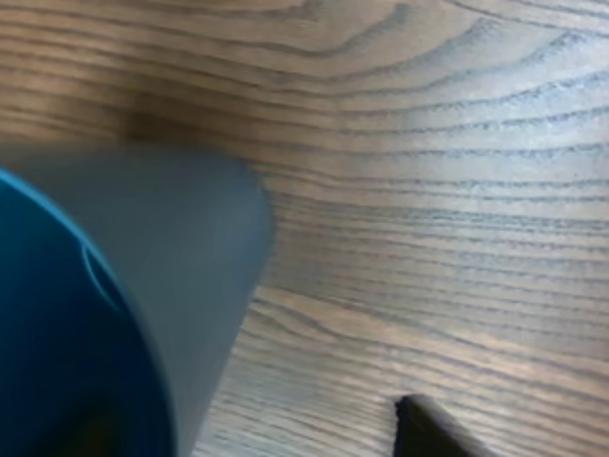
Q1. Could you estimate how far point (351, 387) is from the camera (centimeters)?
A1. Depth: 26.7 cm.

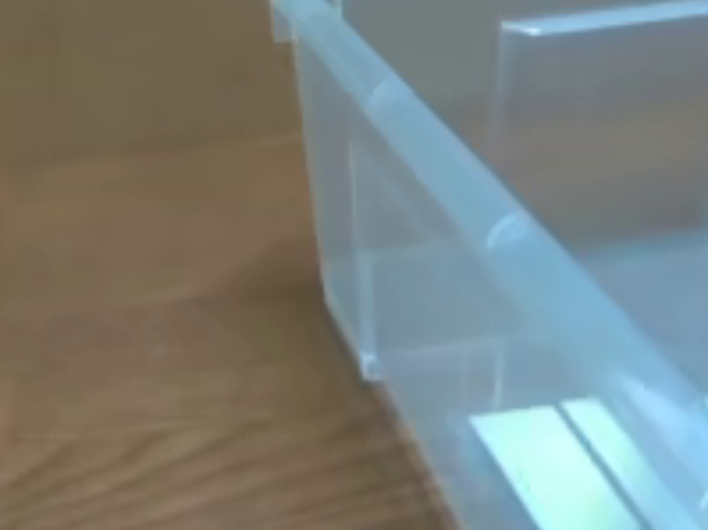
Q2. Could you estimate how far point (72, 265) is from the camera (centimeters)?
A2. Depth: 49.8 cm.

